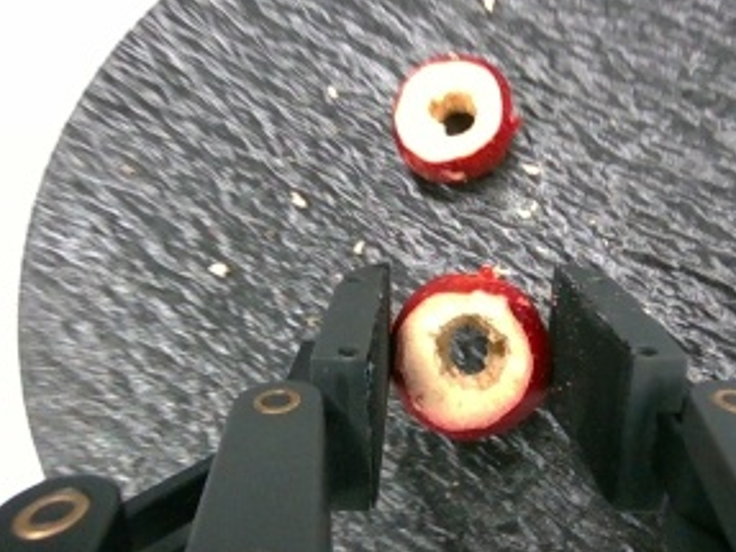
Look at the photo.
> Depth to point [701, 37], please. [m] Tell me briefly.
I'd say 0.126 m.
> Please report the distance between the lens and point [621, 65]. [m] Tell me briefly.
Close to 0.134 m.
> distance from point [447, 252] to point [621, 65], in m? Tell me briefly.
Around 0.065 m.
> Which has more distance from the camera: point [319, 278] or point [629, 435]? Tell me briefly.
Point [319, 278], I'd say.
